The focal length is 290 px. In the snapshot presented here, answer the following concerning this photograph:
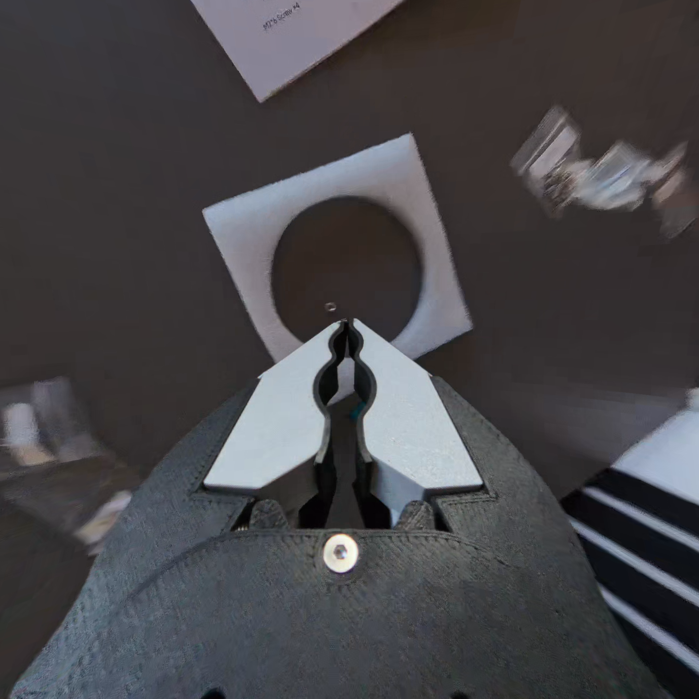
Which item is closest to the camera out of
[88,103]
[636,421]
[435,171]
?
[88,103]

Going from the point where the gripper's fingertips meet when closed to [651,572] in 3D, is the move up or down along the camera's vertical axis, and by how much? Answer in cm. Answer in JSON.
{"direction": "down", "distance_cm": 17.0}

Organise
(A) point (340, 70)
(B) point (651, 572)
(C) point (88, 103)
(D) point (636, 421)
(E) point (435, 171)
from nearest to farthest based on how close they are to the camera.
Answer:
(C) point (88, 103)
(A) point (340, 70)
(E) point (435, 171)
(B) point (651, 572)
(D) point (636, 421)

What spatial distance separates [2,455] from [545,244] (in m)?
0.33

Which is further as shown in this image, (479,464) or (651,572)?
(651,572)

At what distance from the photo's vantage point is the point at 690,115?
227 mm

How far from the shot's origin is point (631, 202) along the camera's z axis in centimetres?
22.2

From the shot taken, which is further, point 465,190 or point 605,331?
point 605,331

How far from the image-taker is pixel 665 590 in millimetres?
195

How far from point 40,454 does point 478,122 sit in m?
0.30

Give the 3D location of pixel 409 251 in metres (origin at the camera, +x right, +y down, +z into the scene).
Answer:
(0.037, -0.060, 0.180)

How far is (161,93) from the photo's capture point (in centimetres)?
13.5

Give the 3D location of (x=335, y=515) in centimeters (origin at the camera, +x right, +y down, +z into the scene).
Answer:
(-0.9, 10.9, 19.3)

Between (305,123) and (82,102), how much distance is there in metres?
0.10

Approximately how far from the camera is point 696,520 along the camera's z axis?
0.696 feet

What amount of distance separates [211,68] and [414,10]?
0.12 metres

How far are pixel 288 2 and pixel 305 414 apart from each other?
19.7cm

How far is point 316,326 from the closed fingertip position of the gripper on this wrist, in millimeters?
26

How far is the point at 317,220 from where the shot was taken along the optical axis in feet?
0.53

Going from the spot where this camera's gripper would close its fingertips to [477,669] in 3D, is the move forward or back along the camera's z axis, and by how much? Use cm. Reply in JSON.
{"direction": "back", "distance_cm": 11.4}

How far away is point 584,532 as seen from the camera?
0.24 m

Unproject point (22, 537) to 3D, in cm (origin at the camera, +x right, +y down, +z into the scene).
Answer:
(-16.0, 9.2, 14.3)

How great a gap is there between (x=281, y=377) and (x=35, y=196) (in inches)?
5.53

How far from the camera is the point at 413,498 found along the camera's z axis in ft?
0.21

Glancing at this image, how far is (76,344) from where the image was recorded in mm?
139

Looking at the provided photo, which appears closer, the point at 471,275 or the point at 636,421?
the point at 471,275

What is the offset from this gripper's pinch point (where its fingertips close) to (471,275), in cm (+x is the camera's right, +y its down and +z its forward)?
(8.2, -3.5, 4.2)
